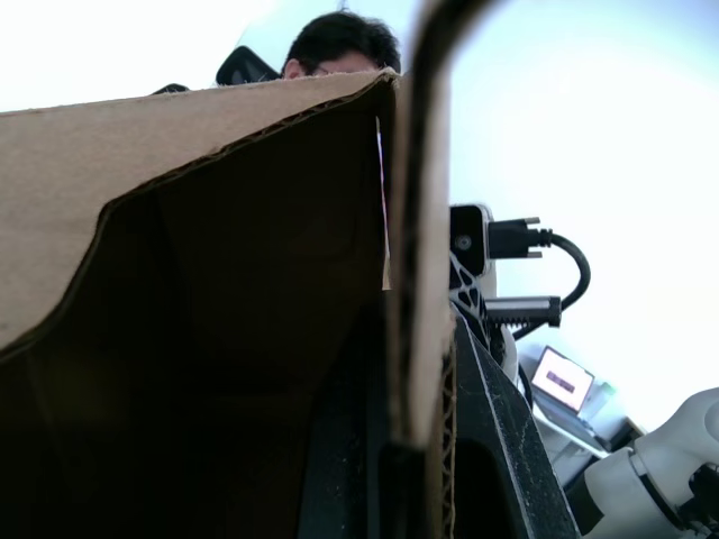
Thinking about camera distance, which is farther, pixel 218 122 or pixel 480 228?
pixel 480 228

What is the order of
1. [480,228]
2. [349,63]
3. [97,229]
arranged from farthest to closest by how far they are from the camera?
[349,63]
[480,228]
[97,229]

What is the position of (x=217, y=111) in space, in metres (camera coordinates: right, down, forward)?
(-0.020, -0.022, 0.062)

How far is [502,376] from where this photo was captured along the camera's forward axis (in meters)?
0.07

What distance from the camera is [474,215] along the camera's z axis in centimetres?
24.1

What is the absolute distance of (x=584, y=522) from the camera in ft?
1.10

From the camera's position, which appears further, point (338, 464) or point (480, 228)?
point (480, 228)

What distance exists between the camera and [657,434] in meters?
0.33

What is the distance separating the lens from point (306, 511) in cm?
5.4

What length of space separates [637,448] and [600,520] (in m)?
0.06

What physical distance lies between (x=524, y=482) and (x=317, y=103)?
0.191ft

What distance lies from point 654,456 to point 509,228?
216 millimetres

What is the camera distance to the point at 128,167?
57 millimetres

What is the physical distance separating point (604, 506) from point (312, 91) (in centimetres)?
38.3

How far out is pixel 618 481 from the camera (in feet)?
1.07

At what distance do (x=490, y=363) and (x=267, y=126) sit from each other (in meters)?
0.05

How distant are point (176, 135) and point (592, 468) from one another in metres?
0.41

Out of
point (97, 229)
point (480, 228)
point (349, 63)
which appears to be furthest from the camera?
point (349, 63)

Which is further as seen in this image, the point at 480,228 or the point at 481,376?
the point at 480,228

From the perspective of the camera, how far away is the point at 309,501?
0.182 ft

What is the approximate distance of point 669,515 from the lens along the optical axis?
29.6 cm

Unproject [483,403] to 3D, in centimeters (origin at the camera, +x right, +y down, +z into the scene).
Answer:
(1.8, 2.0, 6.5)

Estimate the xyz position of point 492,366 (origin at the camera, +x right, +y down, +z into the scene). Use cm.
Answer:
(2.2, 1.6, 7.2)
